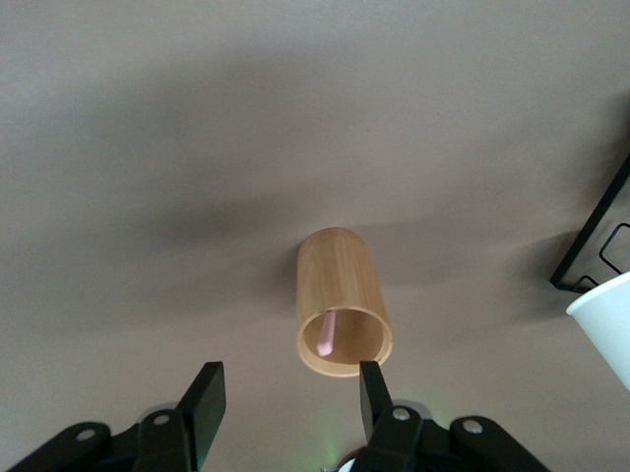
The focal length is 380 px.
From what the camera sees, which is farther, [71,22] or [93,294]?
[93,294]

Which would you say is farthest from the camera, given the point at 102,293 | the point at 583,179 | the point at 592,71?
the point at 102,293

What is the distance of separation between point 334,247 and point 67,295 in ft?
1.02

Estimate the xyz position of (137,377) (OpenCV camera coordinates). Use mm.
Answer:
(-240, 186, 503)

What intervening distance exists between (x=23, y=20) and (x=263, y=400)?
0.49 meters

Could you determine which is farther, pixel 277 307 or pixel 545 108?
pixel 277 307

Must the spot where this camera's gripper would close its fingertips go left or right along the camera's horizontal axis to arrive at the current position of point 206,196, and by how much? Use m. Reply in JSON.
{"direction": "left", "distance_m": 0.099}

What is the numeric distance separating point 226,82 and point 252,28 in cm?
4.8

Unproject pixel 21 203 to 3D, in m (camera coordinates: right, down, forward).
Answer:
(-0.291, -0.034, 0.370)

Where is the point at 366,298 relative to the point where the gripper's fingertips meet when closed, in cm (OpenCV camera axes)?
(5.1, -1.0, 14.5)

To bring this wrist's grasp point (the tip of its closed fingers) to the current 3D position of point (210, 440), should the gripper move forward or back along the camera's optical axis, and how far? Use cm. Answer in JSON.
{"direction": "back", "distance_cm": 2.7}

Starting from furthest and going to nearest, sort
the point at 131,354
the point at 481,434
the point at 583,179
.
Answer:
the point at 131,354
the point at 583,179
the point at 481,434

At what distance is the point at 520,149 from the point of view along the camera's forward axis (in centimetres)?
36.5

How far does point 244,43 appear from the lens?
1.012 ft

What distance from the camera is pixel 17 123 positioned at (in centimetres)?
33.2

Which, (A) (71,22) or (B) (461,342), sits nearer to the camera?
(A) (71,22)

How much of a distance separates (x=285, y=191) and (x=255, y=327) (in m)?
0.19

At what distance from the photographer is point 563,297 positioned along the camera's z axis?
464mm

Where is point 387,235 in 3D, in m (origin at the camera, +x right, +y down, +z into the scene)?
(0.075, -0.002, 0.408)

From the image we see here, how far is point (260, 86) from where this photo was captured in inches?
12.81

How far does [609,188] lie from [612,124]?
6.9 cm

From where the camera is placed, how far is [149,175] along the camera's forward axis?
362 millimetres

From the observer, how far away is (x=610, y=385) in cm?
55.7

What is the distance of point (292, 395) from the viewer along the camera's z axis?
1.762ft

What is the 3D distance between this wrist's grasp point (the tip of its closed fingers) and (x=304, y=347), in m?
0.16

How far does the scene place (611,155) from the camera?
1.220 ft

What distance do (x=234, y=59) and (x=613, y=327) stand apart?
39.5 centimetres
